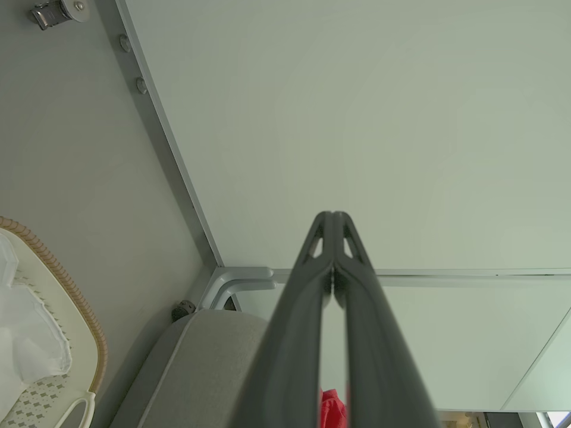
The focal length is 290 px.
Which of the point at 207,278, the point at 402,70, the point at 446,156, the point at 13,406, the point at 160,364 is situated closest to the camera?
the point at 13,406

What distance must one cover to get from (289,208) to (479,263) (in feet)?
1.835

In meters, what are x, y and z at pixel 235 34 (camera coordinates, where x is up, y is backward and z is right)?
(0.348, -0.557, -0.097)

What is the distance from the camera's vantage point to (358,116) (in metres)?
0.598

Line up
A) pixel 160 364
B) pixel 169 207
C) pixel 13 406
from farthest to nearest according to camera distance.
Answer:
pixel 169 207 → pixel 160 364 → pixel 13 406

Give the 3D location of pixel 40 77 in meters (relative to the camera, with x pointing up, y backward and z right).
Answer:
(0.223, -0.495, -0.399)

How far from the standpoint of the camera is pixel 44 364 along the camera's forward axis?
44.1 cm

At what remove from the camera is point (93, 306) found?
1.956 ft

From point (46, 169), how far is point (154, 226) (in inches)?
11.07

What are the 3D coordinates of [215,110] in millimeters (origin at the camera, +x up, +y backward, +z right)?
(230, -655, -153)

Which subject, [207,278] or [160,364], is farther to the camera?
[207,278]

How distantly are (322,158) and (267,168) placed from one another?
137 millimetres

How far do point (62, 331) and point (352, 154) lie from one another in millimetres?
594

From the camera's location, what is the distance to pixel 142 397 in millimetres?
644

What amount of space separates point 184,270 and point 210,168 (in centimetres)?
32.6

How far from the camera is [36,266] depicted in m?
0.369

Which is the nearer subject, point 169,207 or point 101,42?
point 101,42

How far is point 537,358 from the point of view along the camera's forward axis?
0.919m

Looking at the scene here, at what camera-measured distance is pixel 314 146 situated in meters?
0.659

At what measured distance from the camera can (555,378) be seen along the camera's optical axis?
964 millimetres

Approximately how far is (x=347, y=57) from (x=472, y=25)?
9.04 inches

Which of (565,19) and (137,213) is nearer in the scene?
(565,19)

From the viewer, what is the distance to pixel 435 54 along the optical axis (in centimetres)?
49.7
